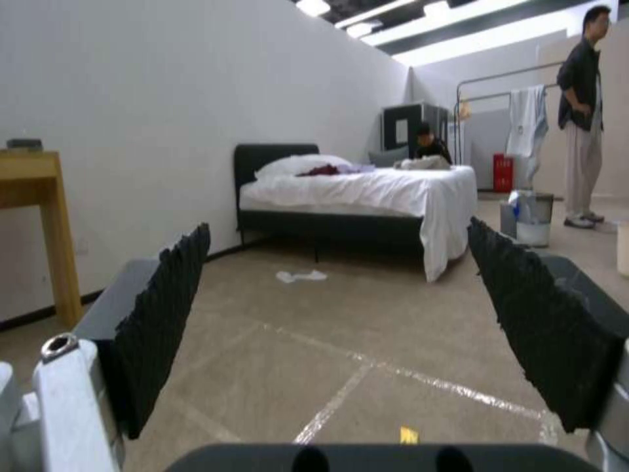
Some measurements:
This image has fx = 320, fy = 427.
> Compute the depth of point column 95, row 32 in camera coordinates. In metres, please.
Close to 2.24 meters.
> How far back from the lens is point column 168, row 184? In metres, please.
About 2.66 meters.
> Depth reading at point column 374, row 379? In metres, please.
Roughly 1.23 meters from the viewpoint.
